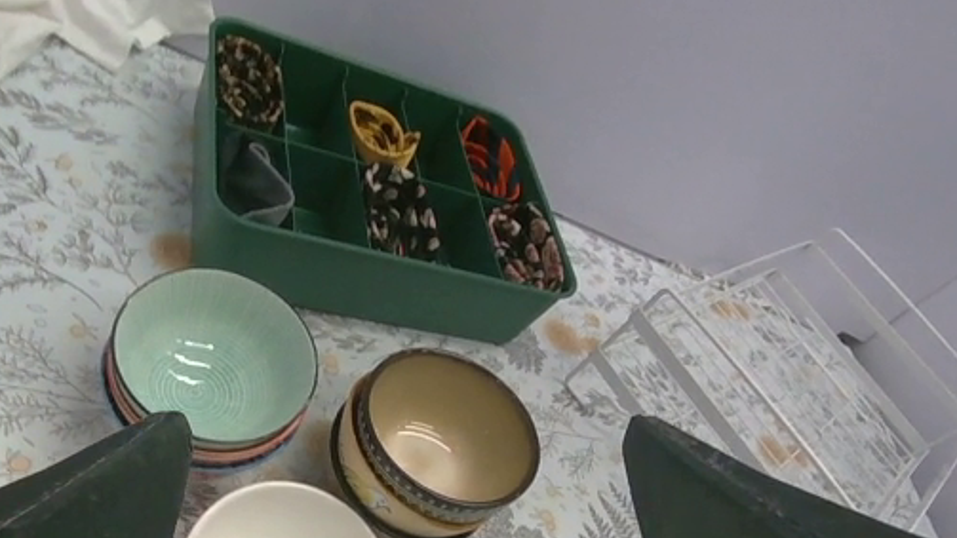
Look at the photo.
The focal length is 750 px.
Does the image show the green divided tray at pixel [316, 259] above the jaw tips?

Yes.

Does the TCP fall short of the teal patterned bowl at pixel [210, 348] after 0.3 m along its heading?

no

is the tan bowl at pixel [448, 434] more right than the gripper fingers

yes

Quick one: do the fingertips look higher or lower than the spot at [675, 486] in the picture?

The fingertips are higher in the picture.

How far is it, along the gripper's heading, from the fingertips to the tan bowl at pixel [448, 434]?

The tan bowl at pixel [448, 434]: 0.181 m.

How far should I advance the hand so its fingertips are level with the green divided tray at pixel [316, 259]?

0.292 m.

